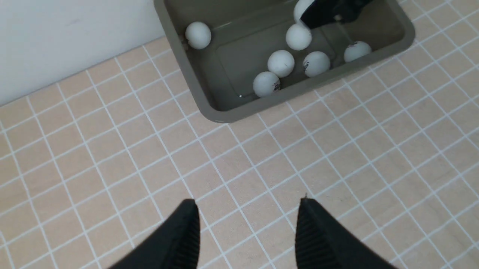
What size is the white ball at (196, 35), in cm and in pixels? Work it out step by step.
Real size ≈ 3.9 cm
Edge pixels: (185, 35), (211, 35)
Apparent size = 211 − 185 = 26 px
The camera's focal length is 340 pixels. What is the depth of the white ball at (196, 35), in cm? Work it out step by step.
Distance = focal length × real size / apparent size = 340 × 3.9 / 26 = 51.0 cm
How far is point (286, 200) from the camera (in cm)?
45.3
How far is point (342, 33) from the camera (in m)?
0.551
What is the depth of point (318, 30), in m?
0.553
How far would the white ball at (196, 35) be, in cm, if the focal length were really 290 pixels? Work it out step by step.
Distance = focal length × real size / apparent size = 290 × 3.9 / 26 = 43.5 cm
